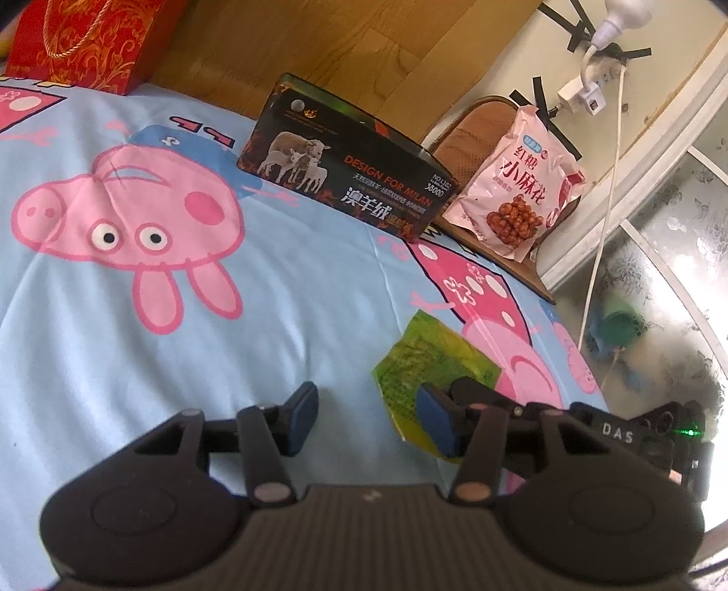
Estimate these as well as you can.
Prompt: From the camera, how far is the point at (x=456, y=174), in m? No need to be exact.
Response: ~0.53 meters.

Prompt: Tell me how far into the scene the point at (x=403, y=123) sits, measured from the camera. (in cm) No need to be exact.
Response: ~46 centimeters.

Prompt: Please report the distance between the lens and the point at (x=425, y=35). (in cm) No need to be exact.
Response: ~34 centimeters.

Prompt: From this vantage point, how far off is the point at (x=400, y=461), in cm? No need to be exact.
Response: ~17 centimeters.

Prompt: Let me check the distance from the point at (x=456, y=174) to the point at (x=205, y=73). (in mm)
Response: ~424 millimeters.

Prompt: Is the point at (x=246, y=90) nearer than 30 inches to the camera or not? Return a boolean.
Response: True

